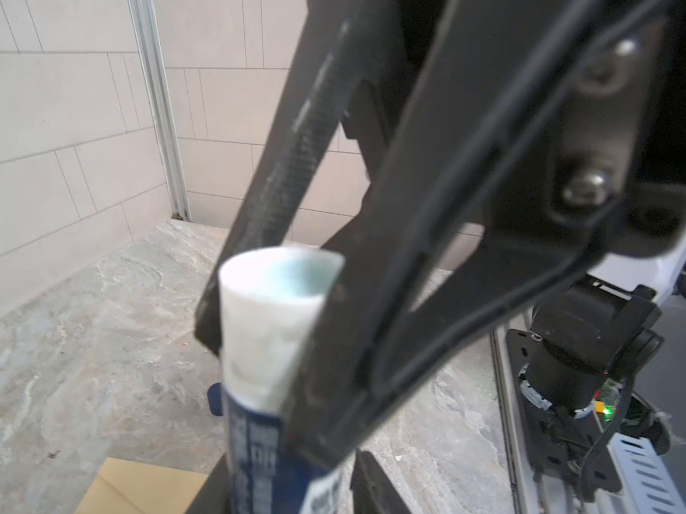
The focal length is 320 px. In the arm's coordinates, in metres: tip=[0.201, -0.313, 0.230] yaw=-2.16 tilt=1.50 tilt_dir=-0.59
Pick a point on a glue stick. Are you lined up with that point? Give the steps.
Glue stick: at (274, 325)
Spot straight below the gripper: (292, 468)
Offset right in the picture ≈ -0.001 m
Offset up in the picture ≈ -0.016 m (as if seen from straight overhead; perspective puts the point's pixel above the landing spot)
Picture right, in the arm's axes = (cos(yaw), sin(yaw)) = (cos(-2.16), sin(-2.16)) = (-0.556, -0.831)
Picture up, in the arm's axes = (-sin(yaw), cos(yaw)) = (0.831, -0.556)
Move = offset right × picture right + offset up × picture up = -0.001 × (-0.556, -0.831) + (-0.016) × (0.831, -0.556) = (-0.013, 0.010) m
Target = tip + move = (0.201, -0.313) + (-0.013, 0.010) = (0.188, -0.303) m
Length of the move = √((-0.013)² + 0.010²) = 0.016 m
Lined up (within 0.02 m)? 0.016 < 0.02, so yes
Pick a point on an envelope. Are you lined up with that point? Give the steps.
Envelope: at (129, 504)
Spot straight below the gripper: (292, 468)
Offset right in the picture ≈ -0.155 m
Offset up in the picture ≈ 0.102 m (as if seen from straight overhead; perspective puts the point's pixel below the landing spot)
Picture right, in the arm's axes = (cos(yaw), sin(yaw)) = (cos(-2.16), sin(-2.16)) = (-0.556, -0.831)
Picture up, in the arm's axes = (-sin(yaw), cos(yaw)) = (0.831, -0.556)
Move = offset right × picture right + offset up × picture up = -0.155 × (-0.556, -0.831) + 0.102 × (0.831, -0.556) = (0.171, 0.072) m
Target = tip + move = (0.201, -0.313) + (0.171, 0.072) = (0.372, -0.241) m
Length of the move = √(0.171² + 0.072²) = 0.186 m
Lined up (within 0.02 m)? 0.186 ≥ 0.02, so no
